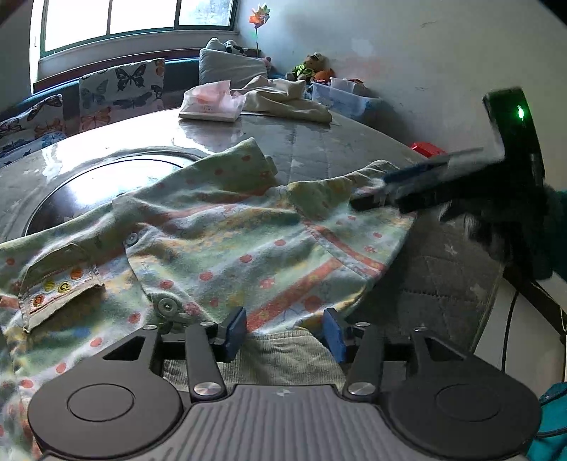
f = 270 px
Q: What's the z-distance of the spot at column 231, row 57 from the camera (inches)? A rough figure will do. Number only.
A: 63
Q: Estimate the extra distance from the camera to the spot at column 99, row 148 compared with the spot at column 425, row 343. (Unit: inches) A rough figure will do. Number only.
A: 11
Q: Depth of the spot at column 229, row 107 from the viewer (inches)? A rough figure will do. Number only.
A: 18
Q: Check the photo: how much farther is the spot at column 349, row 117 than the spot at column 301, row 369 (inches)? A rough figure will do. Number only.
A: 53
